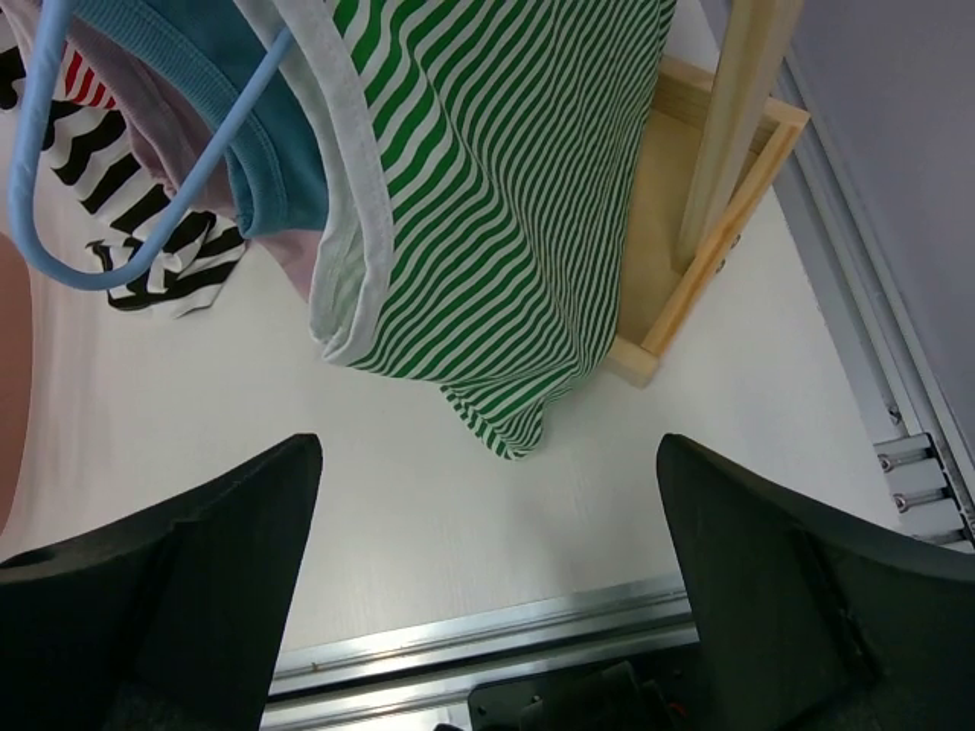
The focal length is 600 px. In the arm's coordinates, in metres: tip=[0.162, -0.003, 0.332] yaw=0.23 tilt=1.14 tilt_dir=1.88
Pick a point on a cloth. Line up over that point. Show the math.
Cloth: at (276, 197)
Where the gripper would land: (570, 504)
Gap right in the image ≈ -0.134 m
Gap up in the image ≈ 0.153 m
Image right, in the arm's axes = (cos(yaw), sin(yaw)) = (cos(0.23), sin(0.23)) = (0.974, 0.228)
Image up, in the arm's axes = (-sin(yaw), cos(yaw)) = (-0.228, 0.974)
Move = gap right × image right + gap up × image up = -0.134 × (0.974, 0.228) + 0.153 × (-0.228, 0.974) = (-0.165, 0.118) m
New position = tip + move = (0.162, -0.003) + (-0.165, 0.118) = (-0.003, 0.115) m
Length of the move = √((-0.165)² + 0.118²) = 0.203 m
Lined up to begin with (within 0.02 m)? 0.203 ≥ 0.02, so no
